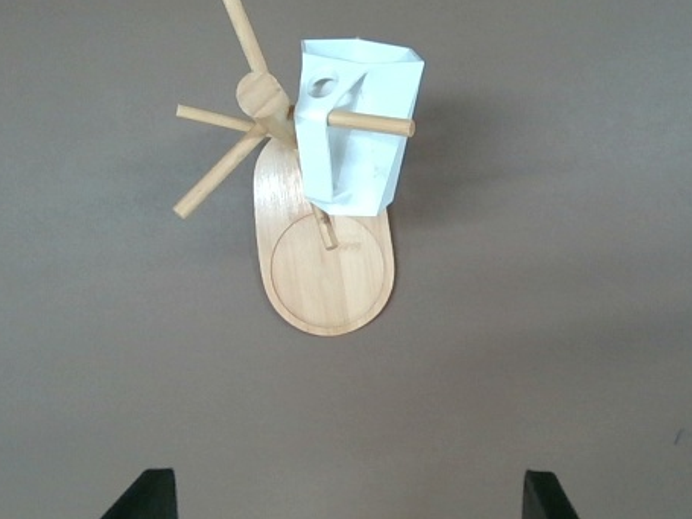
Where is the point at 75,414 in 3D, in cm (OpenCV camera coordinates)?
(-28.9, 16.7, 64.3)

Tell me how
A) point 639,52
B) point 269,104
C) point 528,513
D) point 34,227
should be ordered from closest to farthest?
point 528,513 < point 269,104 < point 639,52 < point 34,227

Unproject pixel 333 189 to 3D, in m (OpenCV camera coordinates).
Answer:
(-0.007, -0.044, 0.376)

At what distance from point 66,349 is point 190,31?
1.164 ft

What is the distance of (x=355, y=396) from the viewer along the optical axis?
627mm

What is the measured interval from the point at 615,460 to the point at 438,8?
0.515 m

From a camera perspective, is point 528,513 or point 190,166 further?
point 190,166

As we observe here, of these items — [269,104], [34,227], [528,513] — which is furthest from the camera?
[34,227]

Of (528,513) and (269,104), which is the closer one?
(528,513)

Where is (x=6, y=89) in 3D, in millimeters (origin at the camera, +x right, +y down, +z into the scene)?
(-342, -172, 625)

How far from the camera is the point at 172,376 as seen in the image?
0.635 m

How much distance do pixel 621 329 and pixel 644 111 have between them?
0.750 feet

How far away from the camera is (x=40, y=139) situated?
62.7 centimetres

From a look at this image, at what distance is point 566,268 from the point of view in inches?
23.92

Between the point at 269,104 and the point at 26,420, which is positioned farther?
the point at 26,420

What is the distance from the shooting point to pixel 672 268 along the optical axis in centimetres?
60.1

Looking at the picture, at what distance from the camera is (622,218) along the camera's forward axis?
60.1 cm

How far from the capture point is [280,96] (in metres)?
0.332

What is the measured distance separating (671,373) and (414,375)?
10.99 inches

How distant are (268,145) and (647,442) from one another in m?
0.514

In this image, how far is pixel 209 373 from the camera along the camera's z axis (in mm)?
633

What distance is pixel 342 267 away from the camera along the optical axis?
611 mm

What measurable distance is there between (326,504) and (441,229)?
1.064ft
